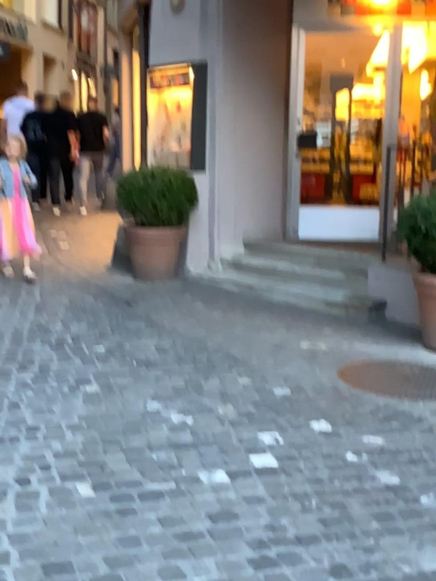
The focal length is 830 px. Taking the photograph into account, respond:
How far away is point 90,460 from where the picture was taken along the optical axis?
328 centimetres

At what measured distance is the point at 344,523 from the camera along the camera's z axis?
285 cm

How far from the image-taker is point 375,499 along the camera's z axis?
120 inches

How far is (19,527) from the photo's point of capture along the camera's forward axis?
269cm

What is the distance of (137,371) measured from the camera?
4408 mm

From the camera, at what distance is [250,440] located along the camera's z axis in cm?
354

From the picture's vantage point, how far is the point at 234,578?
246 cm

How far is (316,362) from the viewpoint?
15.3 feet

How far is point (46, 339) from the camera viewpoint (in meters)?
4.76
